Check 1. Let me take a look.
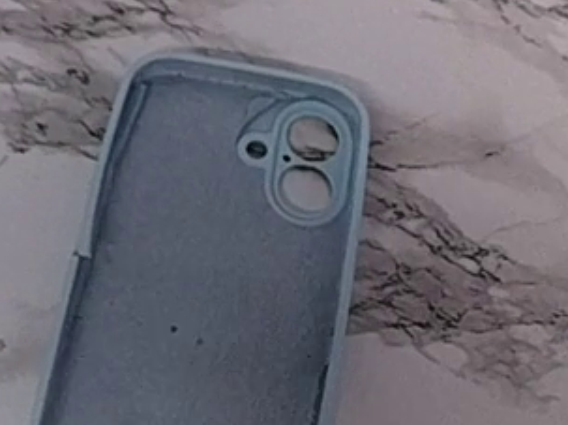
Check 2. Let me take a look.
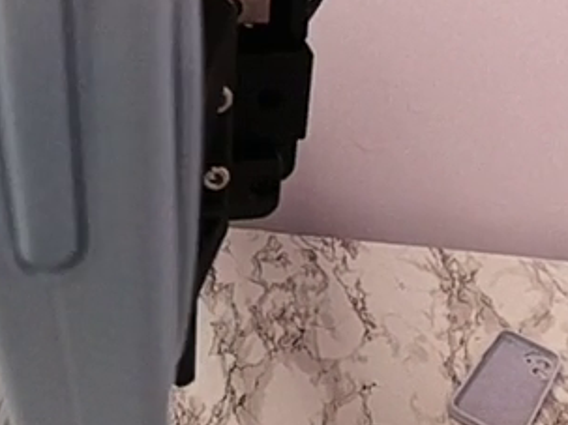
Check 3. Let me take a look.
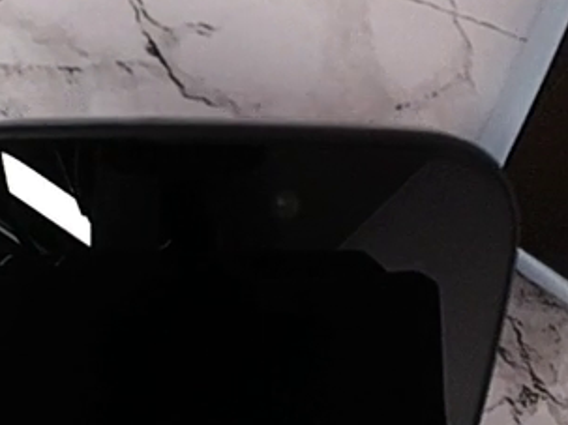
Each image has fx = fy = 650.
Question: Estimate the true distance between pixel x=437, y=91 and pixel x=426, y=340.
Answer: 2.3 inches.

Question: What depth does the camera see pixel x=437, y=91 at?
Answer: 4.9 inches.

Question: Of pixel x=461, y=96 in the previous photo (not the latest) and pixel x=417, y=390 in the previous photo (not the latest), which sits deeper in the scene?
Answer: Pixel x=461, y=96 in the previous photo (not the latest).

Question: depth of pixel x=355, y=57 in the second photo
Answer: 28.7 inches.

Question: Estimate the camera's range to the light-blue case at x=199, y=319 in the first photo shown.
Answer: 7.0 inches.

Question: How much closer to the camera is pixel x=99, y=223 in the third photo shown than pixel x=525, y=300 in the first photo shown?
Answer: 4.6 inches.

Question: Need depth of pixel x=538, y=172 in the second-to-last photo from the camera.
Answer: 32.1 inches.

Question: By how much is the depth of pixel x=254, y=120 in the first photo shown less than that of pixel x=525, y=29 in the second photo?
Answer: 20.7 inches.

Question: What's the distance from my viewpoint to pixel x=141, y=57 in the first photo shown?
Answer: 8.0 inches.

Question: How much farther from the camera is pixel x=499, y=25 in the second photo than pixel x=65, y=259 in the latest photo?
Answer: 25.4 inches.

